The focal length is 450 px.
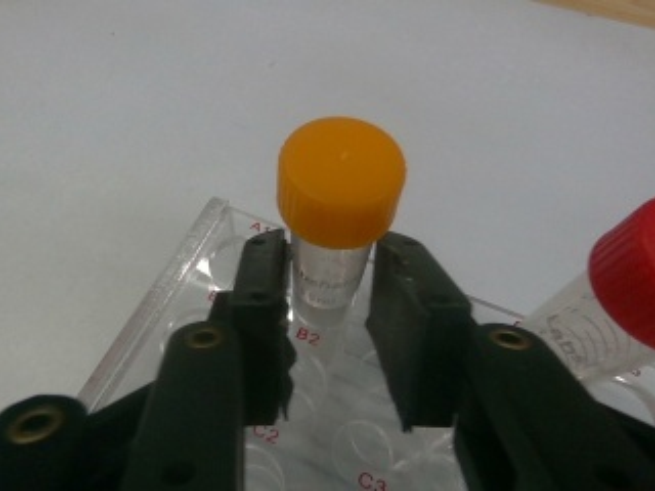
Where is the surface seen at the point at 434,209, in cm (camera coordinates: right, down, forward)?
(5.2, -1.7, 22.2)

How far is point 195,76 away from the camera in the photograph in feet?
0.86

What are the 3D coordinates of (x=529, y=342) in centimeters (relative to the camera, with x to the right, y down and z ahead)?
(3.0, 1.5, 7.0)

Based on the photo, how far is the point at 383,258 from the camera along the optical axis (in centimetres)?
9.1

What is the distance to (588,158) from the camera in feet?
0.82

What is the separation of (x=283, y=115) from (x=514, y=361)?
0.21 meters

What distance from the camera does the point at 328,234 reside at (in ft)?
0.21

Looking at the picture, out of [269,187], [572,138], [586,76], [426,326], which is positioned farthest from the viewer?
[586,76]

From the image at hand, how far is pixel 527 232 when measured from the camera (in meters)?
0.22

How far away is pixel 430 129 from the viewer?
9.94 inches

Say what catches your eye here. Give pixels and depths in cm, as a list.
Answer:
- red-capped tube [641, 293]: 6.0 cm
- orange-capped tube [338, 217]: 5.9 cm

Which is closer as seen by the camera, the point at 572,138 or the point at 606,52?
the point at 572,138

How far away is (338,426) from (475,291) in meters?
0.08

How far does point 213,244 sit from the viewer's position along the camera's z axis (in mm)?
200

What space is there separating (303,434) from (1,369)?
11.9 cm

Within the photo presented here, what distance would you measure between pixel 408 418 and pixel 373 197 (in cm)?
4.3

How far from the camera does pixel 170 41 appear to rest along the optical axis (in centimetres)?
27.8

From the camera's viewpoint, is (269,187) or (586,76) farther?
(586,76)
